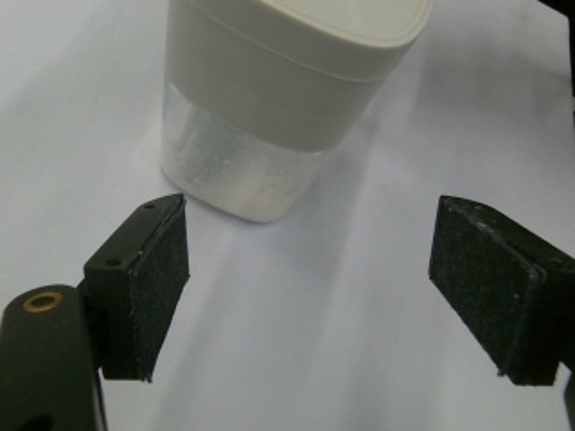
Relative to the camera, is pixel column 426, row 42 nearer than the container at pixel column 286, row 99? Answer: Nope.
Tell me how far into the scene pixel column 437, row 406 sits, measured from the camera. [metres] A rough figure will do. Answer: 0.18 m.
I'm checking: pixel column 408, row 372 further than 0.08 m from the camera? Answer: Yep.
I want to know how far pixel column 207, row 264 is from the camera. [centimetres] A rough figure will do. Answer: 17 cm.
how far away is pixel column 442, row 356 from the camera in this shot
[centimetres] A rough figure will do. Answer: 19 cm.
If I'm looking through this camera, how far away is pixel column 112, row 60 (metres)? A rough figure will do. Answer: 0.21 m.
